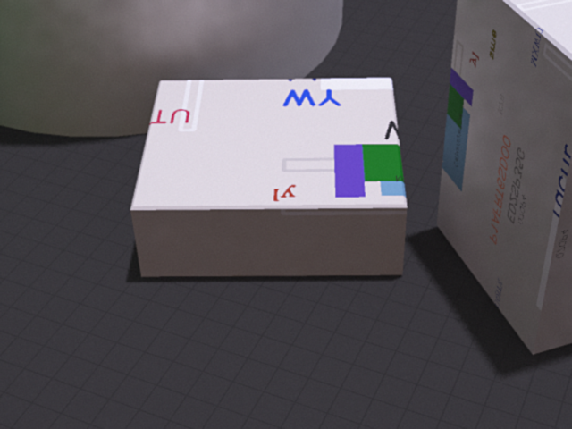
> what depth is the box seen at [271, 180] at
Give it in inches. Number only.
12.1
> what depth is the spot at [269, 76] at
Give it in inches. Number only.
15.4
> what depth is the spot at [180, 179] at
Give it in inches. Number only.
12.2
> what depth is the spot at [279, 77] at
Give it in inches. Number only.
15.6
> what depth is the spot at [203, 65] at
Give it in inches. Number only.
14.5
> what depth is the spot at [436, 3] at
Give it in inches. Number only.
18.0
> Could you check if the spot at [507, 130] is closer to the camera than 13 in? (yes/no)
yes
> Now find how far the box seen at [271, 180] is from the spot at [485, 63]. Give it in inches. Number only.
3.0
